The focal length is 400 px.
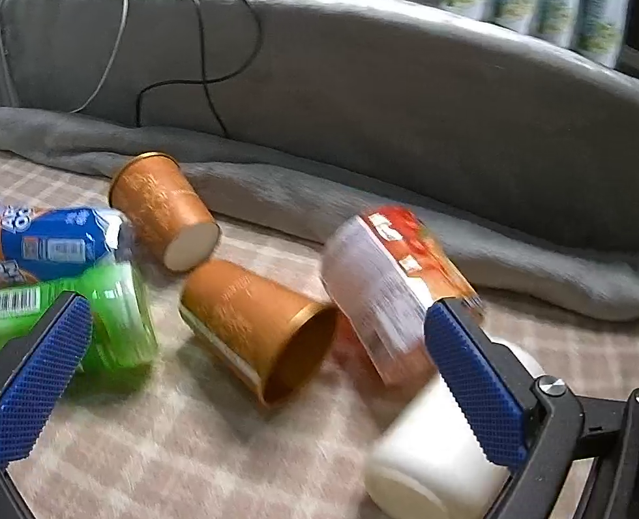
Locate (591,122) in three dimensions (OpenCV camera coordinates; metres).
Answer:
(0.244, -0.102, 0.280)

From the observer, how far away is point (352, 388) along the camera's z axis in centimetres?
26.4

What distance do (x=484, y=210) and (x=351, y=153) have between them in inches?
5.53

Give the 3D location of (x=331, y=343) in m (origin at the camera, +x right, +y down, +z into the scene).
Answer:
(0.009, 0.057, 0.267)

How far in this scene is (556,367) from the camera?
285mm

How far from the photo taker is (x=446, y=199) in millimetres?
366

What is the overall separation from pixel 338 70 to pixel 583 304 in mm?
306

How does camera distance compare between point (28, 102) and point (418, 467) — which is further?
point (28, 102)

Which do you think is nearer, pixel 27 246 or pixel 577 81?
pixel 27 246

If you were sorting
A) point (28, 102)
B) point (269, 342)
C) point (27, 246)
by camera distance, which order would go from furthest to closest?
point (28, 102) → point (27, 246) → point (269, 342)

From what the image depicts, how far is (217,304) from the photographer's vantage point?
23.2 centimetres

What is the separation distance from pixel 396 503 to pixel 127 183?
0.969ft

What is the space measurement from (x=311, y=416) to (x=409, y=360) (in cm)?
7.2

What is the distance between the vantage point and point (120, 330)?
20.5 cm

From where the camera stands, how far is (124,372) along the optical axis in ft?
0.79

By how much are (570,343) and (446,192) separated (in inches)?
7.30

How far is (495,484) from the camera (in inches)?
6.43

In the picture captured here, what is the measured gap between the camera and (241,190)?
13.75 inches

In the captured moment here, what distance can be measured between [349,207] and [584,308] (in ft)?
0.80

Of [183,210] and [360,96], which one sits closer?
[183,210]

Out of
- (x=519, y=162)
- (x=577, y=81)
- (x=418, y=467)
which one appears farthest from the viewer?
(x=519, y=162)

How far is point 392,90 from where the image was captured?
1.025 ft

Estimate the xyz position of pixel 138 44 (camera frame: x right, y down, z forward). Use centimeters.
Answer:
(-17.7, -21.1, 32.9)
